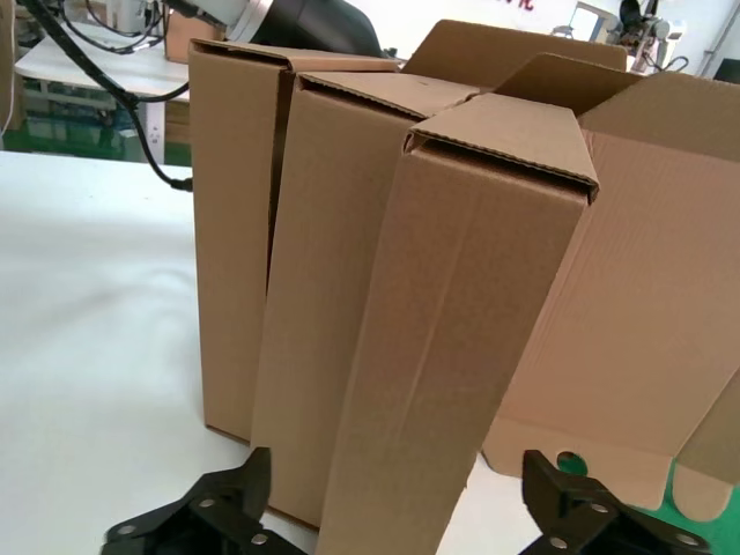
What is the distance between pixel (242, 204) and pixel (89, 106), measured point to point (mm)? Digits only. 3139
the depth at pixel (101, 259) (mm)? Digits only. 439
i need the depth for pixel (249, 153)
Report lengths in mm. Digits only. 205
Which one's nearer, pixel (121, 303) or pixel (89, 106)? pixel (121, 303)
